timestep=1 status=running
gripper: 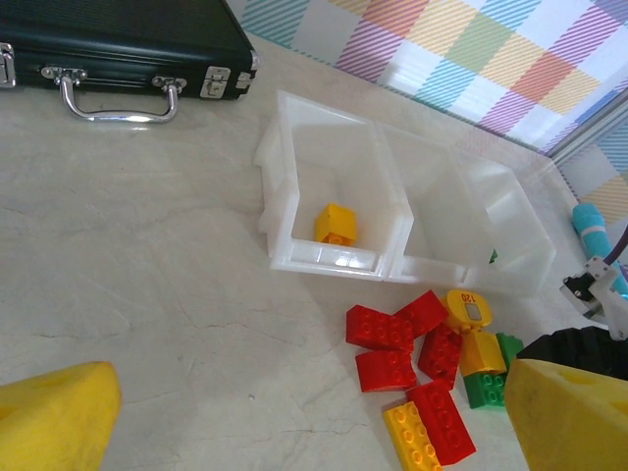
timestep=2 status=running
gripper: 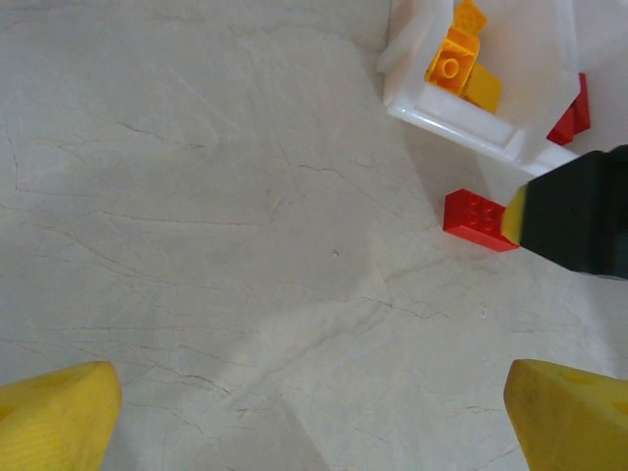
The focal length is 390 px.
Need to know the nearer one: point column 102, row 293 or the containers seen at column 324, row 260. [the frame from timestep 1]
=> Point column 102, row 293
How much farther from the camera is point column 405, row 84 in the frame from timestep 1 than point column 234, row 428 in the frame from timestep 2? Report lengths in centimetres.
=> 51.3 cm
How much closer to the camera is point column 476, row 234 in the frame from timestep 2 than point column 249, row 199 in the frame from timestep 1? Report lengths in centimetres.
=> 10.3 cm
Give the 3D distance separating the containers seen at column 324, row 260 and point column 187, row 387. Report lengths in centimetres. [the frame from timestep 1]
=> 15.2 cm
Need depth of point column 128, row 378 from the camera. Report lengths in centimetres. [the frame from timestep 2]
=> 19.4 cm
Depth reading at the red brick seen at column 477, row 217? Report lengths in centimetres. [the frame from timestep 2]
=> 29.2 cm
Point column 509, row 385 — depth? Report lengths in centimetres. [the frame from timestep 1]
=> 9.1 cm
